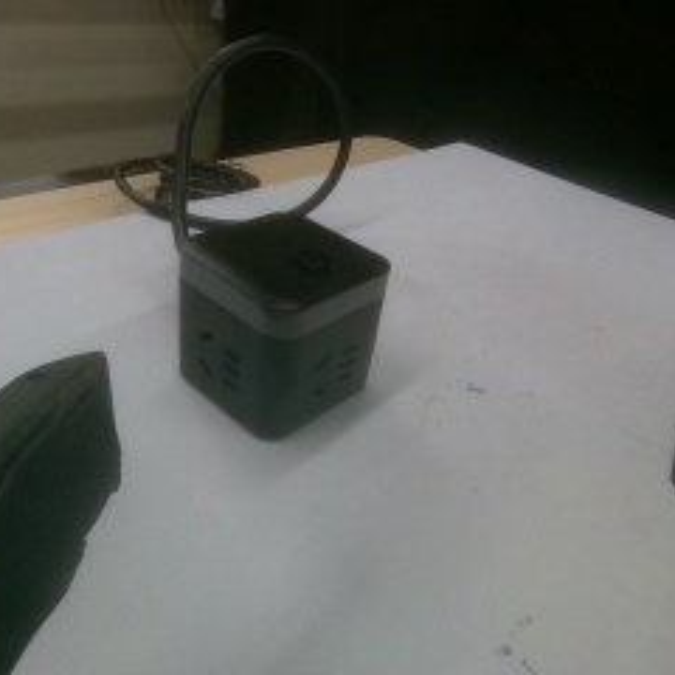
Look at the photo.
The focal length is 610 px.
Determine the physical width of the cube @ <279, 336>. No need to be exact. 3 inches
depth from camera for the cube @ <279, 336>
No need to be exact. 8 inches
